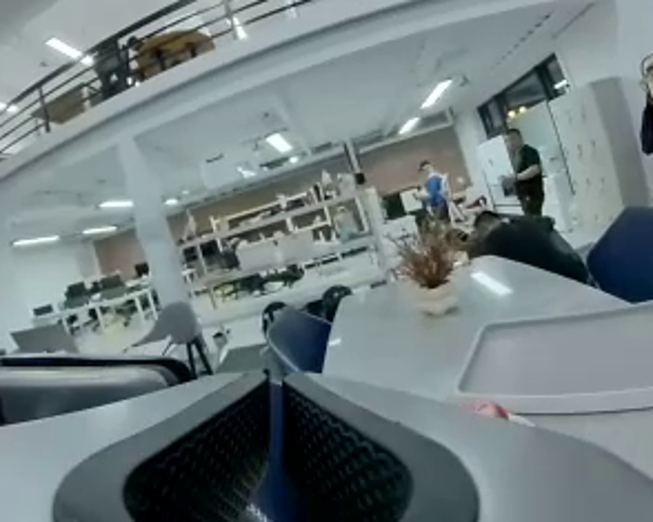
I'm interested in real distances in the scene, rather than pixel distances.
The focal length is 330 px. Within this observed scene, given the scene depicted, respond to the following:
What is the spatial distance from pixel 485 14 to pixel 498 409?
3380 millimetres

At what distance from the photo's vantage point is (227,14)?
105.94 inches

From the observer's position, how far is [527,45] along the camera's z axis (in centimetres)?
400.1

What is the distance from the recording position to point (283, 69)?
2607 mm

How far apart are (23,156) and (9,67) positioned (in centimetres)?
375.2

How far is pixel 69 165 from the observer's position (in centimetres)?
282.2

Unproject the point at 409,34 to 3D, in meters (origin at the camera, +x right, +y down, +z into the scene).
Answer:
(0.794, -1.940, 2.539)

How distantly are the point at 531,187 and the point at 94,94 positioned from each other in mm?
4941

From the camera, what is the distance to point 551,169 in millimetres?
4381

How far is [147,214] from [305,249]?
1.551m

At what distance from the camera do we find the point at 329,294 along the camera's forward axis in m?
2.867

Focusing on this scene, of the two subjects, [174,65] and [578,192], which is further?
[578,192]

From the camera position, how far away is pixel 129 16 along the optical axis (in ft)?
13.965

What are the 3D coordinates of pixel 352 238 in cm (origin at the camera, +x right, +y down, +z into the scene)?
(24.4, -20.6, 319.1)

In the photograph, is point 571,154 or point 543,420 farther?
point 571,154

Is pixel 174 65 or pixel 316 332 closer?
pixel 316 332

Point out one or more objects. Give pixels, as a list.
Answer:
- empty grey tray (585, 358)

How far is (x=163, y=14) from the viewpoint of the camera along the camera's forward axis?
2.650 m
